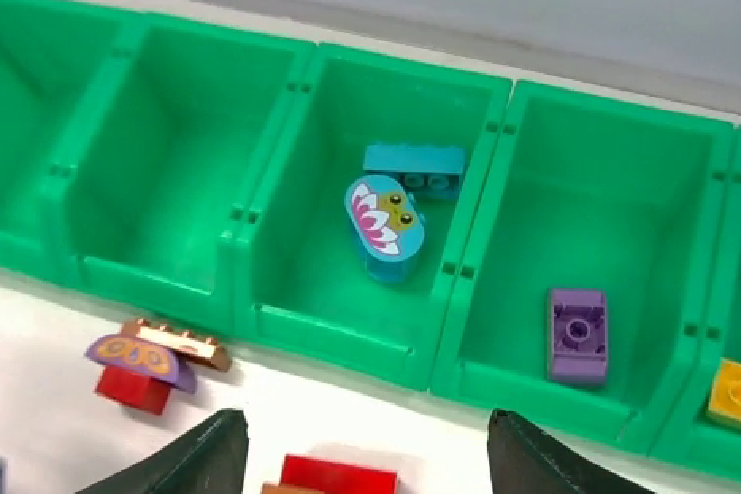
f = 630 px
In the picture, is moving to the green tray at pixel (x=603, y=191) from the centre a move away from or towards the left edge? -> away from
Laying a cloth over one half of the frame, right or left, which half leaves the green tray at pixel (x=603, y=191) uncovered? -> left
